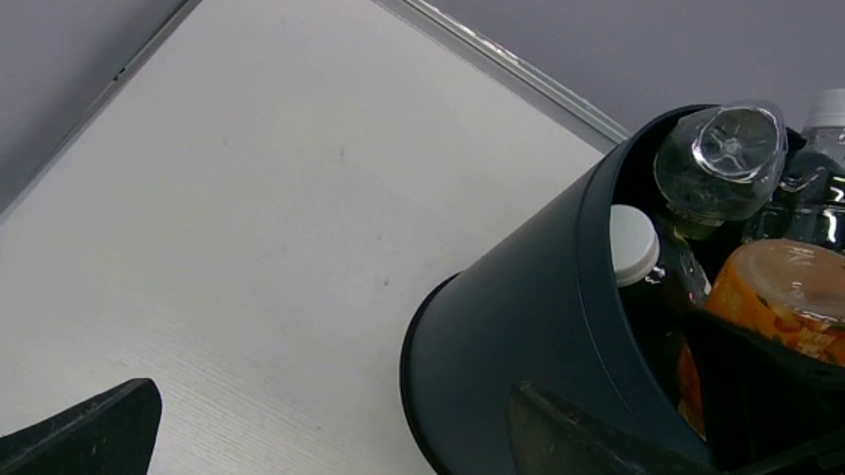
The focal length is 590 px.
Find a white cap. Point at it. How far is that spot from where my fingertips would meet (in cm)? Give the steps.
Where the fingertips would meet: at (332, 393), depth ≈ 14.9 cm
White cap: at (635, 244), depth ≈ 28.6 cm
Forward = object depth - fingertip depth = 28.6 - 14.9 = 13.7 cm
Right of the fingertips ≈ 14.2 cm
Down from the fingertips ≈ -5.7 cm
Total distance = √(forward² + right² + down²) = √(13.7² + 14.2² + (-5.7)²) = 20.5 cm
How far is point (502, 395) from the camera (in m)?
0.369
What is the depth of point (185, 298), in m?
0.475
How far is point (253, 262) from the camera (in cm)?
50.1
